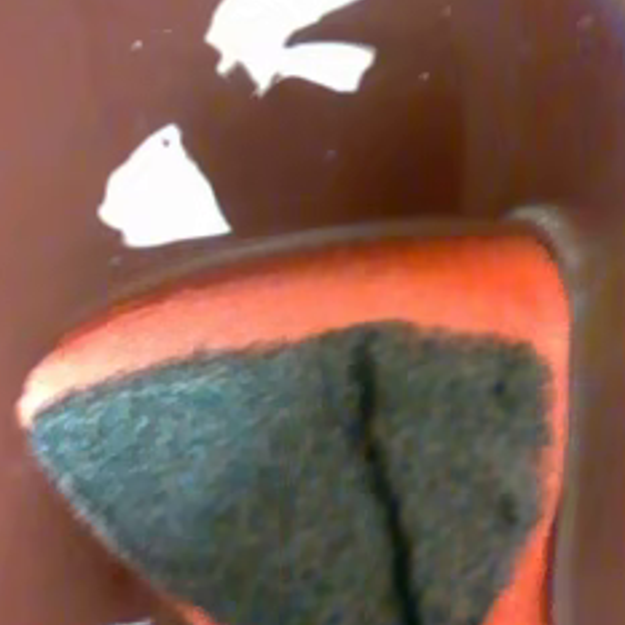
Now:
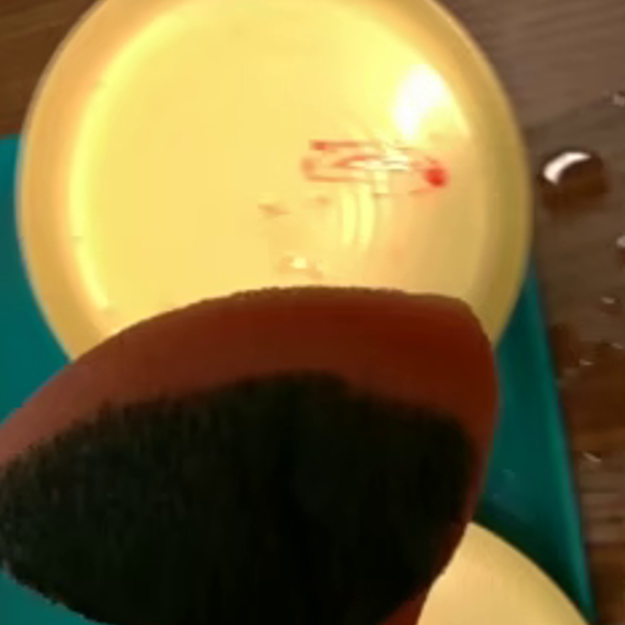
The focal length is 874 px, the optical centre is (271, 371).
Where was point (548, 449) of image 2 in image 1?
out of view
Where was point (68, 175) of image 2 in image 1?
out of view
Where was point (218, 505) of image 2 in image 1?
moved
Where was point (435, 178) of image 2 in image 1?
out of view
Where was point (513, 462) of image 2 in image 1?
out of view
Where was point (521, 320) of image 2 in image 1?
out of view
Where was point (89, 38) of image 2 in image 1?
out of view
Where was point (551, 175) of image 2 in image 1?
out of view
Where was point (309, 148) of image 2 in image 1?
out of view
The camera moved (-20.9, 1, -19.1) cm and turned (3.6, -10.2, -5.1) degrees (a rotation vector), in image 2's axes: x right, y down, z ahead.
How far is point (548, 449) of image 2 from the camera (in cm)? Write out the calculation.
In image 1: out of view, so can't triangulate
Depth by eye ≈ 32.0 cm
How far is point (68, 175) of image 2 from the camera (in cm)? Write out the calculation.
In image 1: out of view, so can't triangulate
Depth by eye ≈ 33.1 cm
